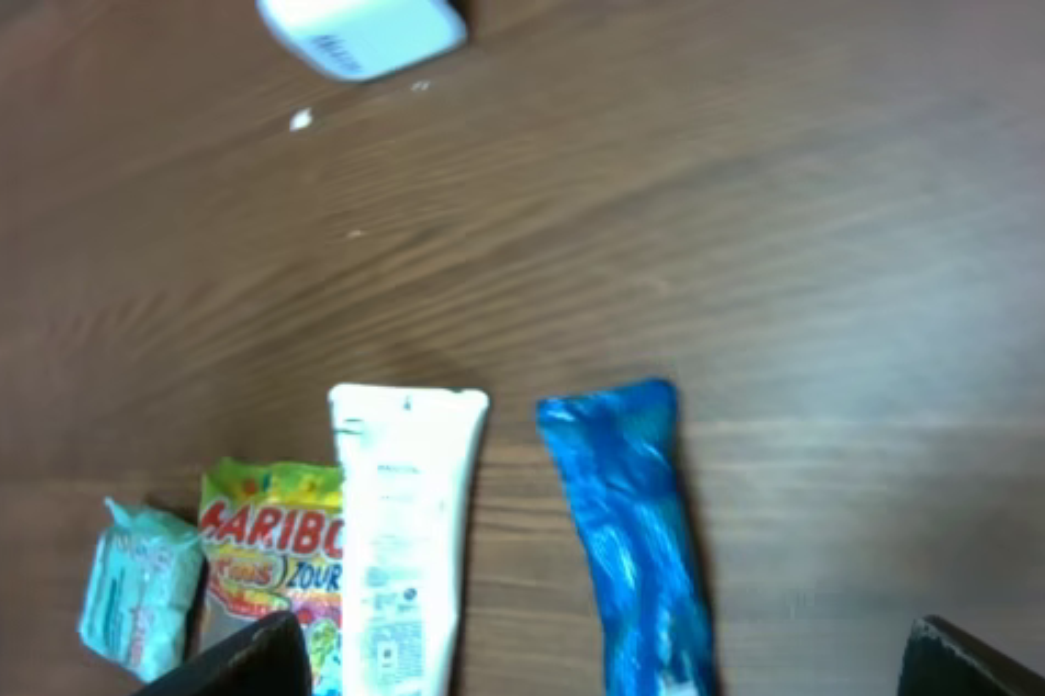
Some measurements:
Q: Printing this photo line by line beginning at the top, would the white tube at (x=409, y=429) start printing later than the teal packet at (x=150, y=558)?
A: no
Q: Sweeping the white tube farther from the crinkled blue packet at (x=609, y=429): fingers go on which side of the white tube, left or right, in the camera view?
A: right
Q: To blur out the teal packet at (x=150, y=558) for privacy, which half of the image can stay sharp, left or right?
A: right
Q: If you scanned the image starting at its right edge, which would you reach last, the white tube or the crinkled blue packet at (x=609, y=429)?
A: the white tube
